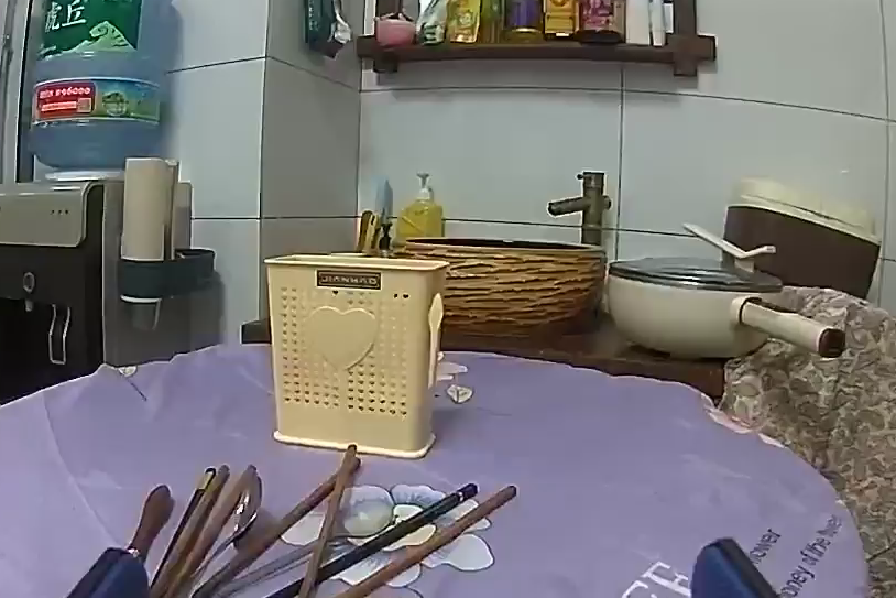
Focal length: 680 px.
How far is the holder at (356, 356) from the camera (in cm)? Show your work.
Actual size ≈ 14.0 cm
Edge pixels: (270, 348), (438, 360)
Size in the image = √((438 - 270)² + (360 - 348)²) = 168 px
Distance = focal length · actual size / size in the image = 680 · 14.0 / 168 = 56.7 cm
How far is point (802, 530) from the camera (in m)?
0.392
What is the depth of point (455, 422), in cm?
63.7
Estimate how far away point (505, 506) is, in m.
0.451
